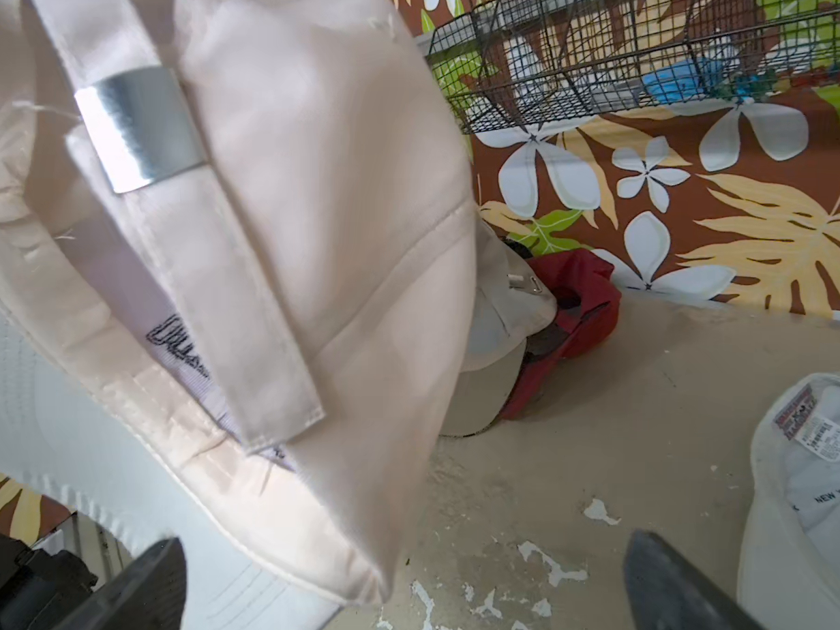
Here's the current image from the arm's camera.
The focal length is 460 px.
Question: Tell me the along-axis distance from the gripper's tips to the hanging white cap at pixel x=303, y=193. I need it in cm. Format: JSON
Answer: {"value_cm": 5.4}

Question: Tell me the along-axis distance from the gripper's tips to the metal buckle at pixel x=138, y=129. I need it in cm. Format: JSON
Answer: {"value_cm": 4.8}

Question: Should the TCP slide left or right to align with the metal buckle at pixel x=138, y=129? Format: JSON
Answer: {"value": "left"}

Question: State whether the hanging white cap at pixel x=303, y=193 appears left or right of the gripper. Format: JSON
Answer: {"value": "left"}

